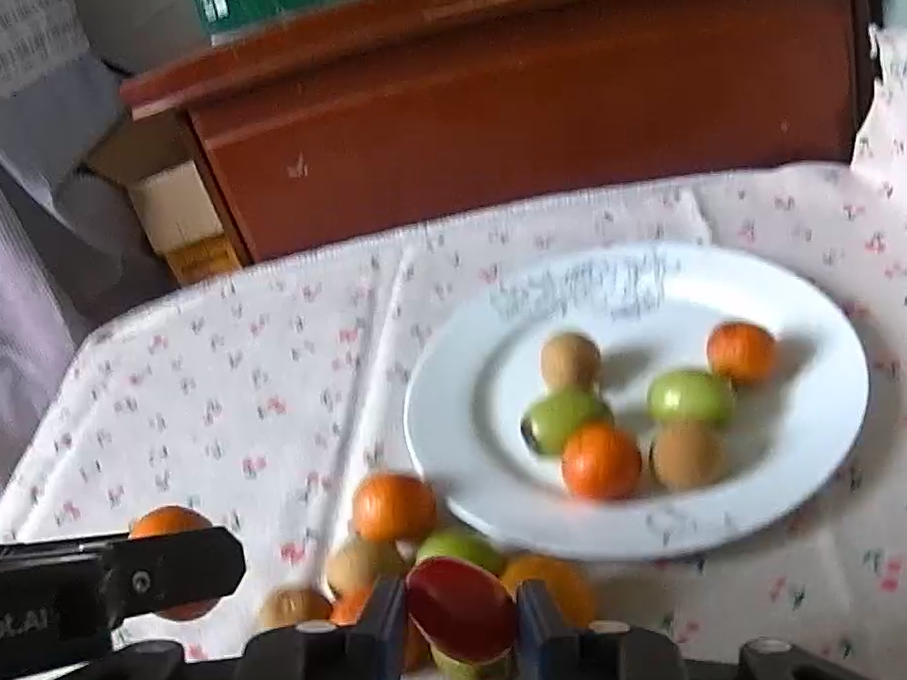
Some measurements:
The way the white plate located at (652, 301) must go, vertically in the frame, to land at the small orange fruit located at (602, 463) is down.
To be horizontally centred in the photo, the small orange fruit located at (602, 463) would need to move left.
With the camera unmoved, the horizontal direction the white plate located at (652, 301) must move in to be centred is left.
